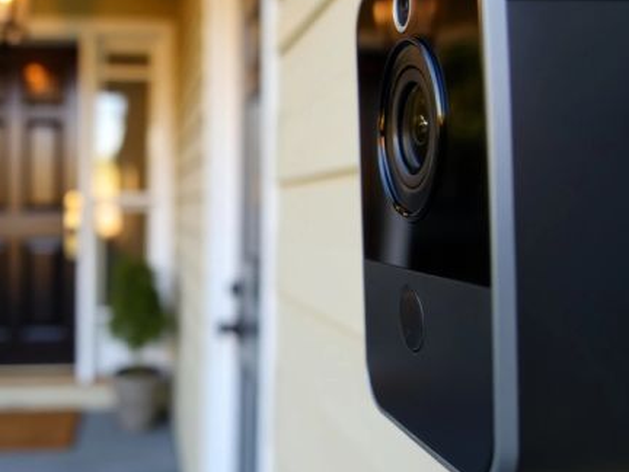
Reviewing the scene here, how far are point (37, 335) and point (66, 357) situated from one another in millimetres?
216

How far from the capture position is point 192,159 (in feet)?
9.21

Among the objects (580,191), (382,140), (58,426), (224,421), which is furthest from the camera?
(58,426)

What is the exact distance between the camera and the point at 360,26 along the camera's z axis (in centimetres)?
51

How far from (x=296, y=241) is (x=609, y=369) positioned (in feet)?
2.73

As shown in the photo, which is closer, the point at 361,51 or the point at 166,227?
the point at 361,51

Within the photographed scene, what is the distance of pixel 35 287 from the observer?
3871mm

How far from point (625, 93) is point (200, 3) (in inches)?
98.0

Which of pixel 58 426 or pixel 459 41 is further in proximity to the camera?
pixel 58 426

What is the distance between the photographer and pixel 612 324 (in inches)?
13.6

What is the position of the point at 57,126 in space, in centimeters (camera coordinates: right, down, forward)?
(-151, -64, 384)

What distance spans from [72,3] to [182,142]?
116cm

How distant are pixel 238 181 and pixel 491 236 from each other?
6.17 ft

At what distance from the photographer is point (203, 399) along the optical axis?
2.29m

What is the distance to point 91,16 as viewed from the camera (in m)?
3.72

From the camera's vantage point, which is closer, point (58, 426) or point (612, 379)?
point (612, 379)

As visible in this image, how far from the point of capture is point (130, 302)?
346 cm

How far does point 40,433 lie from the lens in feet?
11.0

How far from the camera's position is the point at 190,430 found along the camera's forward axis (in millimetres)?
2742

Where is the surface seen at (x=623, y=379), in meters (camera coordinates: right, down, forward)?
(0.14, 0.07, 0.35)

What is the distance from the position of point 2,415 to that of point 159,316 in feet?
3.46

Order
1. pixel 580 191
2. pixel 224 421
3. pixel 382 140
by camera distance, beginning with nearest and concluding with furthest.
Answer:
1. pixel 580 191
2. pixel 382 140
3. pixel 224 421

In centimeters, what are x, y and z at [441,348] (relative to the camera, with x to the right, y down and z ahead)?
(6, 6, 39)
